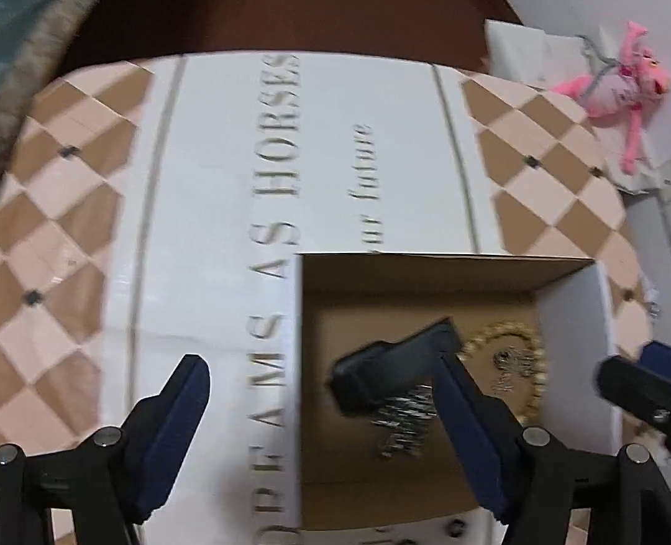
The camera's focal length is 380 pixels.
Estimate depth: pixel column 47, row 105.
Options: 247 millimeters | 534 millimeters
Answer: 247 millimeters
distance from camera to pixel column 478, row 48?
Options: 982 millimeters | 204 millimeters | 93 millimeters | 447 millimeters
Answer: 982 millimeters
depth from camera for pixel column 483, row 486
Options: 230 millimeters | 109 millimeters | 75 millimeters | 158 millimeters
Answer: 75 millimeters
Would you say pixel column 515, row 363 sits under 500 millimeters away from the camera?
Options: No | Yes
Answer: Yes
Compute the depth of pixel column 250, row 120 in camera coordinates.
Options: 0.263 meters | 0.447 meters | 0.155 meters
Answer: 0.263 meters
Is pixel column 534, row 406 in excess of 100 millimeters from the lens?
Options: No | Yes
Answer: Yes
